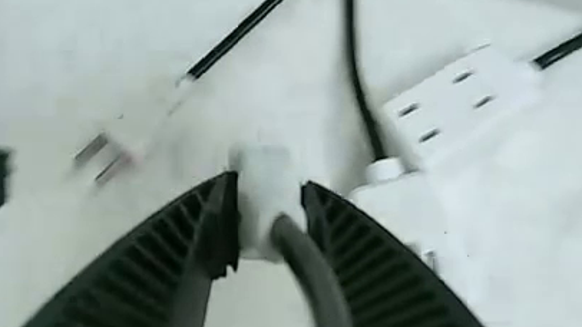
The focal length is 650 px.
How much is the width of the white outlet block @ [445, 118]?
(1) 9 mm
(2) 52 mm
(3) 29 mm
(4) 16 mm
(3) 29 mm
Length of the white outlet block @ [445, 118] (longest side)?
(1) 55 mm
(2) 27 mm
(1) 55 mm
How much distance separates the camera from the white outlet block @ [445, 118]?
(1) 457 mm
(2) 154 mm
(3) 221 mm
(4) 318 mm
(3) 221 mm
